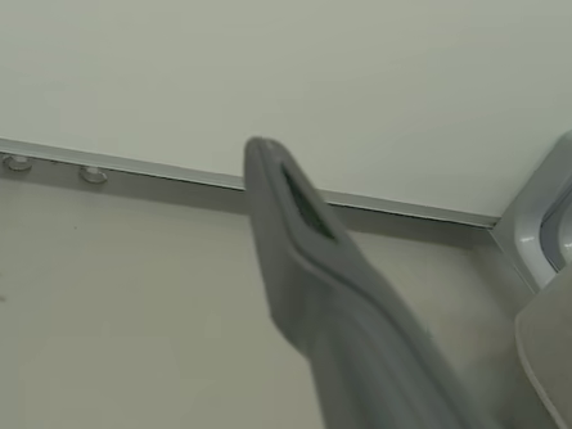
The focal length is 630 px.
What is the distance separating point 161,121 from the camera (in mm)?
719

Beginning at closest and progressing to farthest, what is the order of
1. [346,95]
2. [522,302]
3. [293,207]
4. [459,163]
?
[293,207], [346,95], [459,163], [522,302]

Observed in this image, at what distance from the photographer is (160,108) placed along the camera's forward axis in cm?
70.6

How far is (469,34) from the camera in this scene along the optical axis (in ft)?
2.445

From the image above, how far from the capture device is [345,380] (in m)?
0.079

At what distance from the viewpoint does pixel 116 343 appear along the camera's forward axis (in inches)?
25.75

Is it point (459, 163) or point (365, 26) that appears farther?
point (459, 163)

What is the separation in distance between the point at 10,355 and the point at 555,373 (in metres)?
0.502

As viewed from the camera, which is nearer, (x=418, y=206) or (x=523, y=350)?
(x=523, y=350)

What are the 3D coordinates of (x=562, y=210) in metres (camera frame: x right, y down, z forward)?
(0.353, -0.012, 0.966)

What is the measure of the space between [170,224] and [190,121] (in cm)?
15.4

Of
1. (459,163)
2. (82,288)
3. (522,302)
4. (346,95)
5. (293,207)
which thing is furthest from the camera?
(522,302)

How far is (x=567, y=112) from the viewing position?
0.861m

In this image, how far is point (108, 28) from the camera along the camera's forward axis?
0.619 metres

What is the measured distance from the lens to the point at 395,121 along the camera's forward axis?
0.806m

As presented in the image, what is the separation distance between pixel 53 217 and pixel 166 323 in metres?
0.189

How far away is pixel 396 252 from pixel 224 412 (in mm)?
394

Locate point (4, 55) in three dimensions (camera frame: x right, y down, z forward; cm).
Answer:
(-29.0, -16.5, 60.5)

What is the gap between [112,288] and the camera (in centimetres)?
69.9

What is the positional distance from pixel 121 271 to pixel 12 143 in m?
0.199

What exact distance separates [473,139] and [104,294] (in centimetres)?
48.9

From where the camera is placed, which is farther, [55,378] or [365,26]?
[365,26]

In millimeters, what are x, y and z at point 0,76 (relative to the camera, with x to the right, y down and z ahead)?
(-301, -146, 621)
